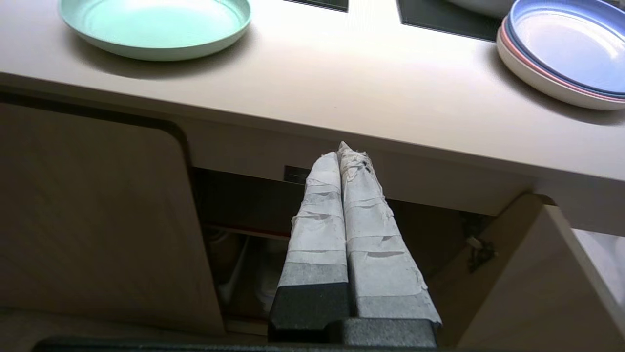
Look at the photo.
I need to know if point (253, 83) is closer than 430 millimeters to the camera. Answer: yep
the depth at point (503, 118), in mm? Answer: 348 millimeters
Is point (402, 153) farther from the camera than point (286, 41)? Answer: nope
Tell me how far into the scene point (607, 75) sits, measured from the camera. I need it in mm. Answer: 390 millimeters
